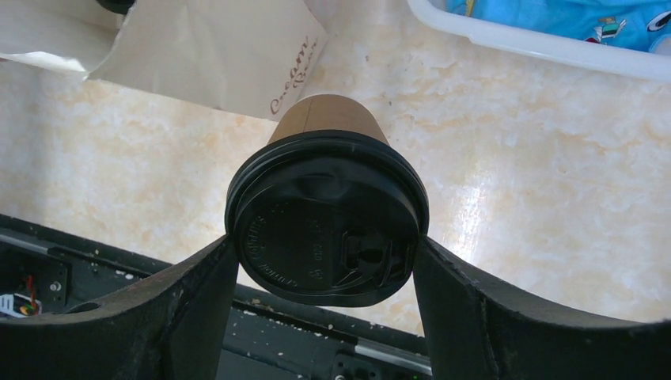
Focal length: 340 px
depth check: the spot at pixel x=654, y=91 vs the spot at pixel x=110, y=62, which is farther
The spot at pixel x=654, y=91

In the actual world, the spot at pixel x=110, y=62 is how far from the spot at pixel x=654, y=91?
45.2cm

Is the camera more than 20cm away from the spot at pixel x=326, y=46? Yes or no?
Yes

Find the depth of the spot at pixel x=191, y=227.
45.5cm

